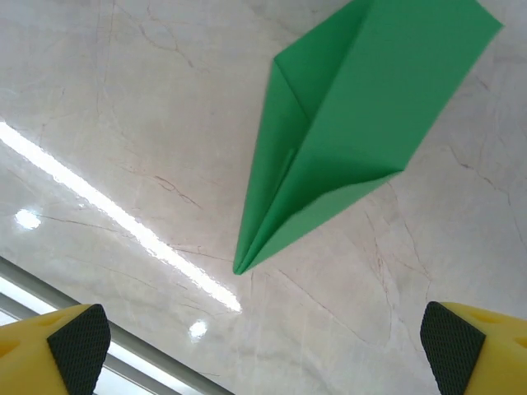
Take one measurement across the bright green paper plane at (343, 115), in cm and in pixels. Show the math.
Real span ≈ 10.6 cm
Edge pixels: (292, 44), (389, 178)
Apparent span = √((389 − 292)² + (178 − 44)²) = 165 px
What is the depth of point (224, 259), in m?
0.211
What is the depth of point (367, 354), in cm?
25.2
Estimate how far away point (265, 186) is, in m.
0.203
